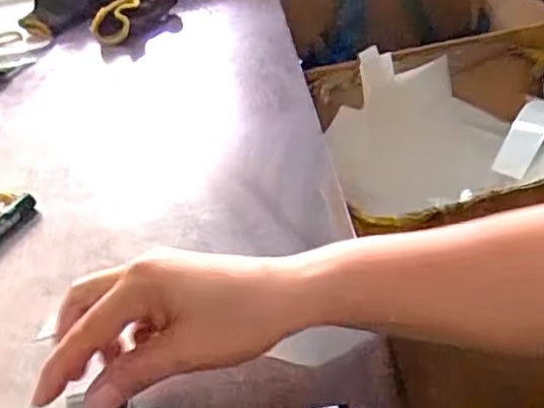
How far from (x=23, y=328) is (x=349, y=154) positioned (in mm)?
924

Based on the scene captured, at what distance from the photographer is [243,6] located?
89.6 cm

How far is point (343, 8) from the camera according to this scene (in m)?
1.736

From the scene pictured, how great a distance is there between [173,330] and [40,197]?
0.948ft

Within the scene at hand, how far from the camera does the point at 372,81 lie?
1.185 m

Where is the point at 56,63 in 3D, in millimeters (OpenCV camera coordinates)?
(-269, -177, 835)

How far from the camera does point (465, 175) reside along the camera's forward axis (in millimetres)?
1378

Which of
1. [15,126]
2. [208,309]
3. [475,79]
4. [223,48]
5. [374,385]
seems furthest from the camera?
[475,79]

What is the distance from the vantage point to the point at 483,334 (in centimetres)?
35.5

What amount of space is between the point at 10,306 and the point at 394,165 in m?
0.983

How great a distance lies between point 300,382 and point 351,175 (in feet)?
3.208

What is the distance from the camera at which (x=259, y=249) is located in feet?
1.593

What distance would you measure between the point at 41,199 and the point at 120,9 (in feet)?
1.240

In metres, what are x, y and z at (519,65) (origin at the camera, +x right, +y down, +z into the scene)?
(0.478, -0.267, 1.231)

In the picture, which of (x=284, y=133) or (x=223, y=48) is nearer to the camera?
(x=284, y=133)

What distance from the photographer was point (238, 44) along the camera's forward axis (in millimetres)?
752

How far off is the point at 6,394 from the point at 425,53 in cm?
103.0

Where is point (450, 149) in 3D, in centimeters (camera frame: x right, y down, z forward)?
(37.2, -11.4, 134.1)

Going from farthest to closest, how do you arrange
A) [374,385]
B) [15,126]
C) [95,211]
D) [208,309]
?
[15,126], [95,211], [374,385], [208,309]

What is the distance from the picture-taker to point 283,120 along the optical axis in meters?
0.602

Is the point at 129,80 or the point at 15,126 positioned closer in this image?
the point at 15,126

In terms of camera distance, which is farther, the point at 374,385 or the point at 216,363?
the point at 374,385

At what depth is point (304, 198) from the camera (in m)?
0.518
